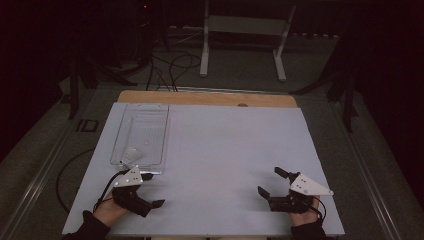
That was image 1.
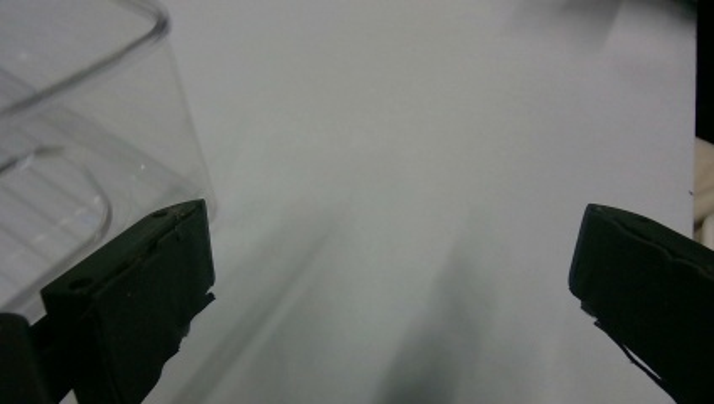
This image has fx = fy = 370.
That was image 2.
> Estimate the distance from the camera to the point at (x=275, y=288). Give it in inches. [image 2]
5.0
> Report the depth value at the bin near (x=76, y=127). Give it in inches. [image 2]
6.2
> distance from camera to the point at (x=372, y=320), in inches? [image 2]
5.0
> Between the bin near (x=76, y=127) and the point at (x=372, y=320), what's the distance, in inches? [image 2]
5.9
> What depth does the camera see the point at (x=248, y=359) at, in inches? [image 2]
4.5
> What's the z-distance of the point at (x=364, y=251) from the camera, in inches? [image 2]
5.6
